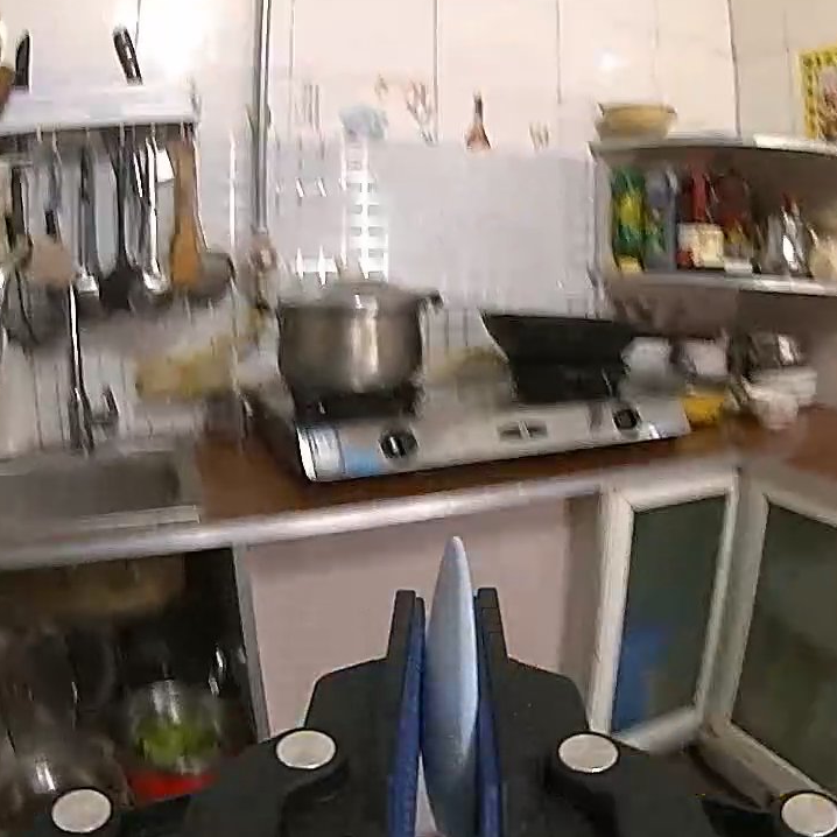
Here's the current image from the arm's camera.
The span of the pot located at [350, 337] from edge to edge is 0.235 m.
The distance of the pot located at [350, 337] from the gas stove located at [459, 422] is about 0.218 m.
